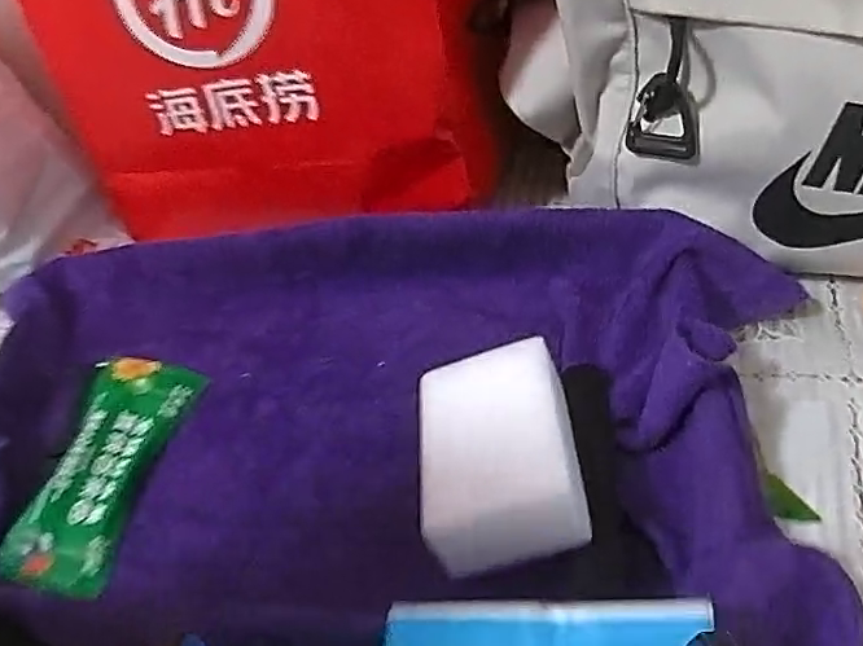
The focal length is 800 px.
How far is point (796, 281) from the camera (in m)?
0.334
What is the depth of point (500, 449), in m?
0.262
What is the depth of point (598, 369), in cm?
32.3
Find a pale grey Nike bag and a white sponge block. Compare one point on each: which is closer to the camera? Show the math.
Pale grey Nike bag: pixel (862, 82), depth ≈ 27.8 cm
White sponge block: pixel (502, 491), depth ≈ 24.9 cm
Comparison: 24.9 < 27.8
Answer: white sponge block
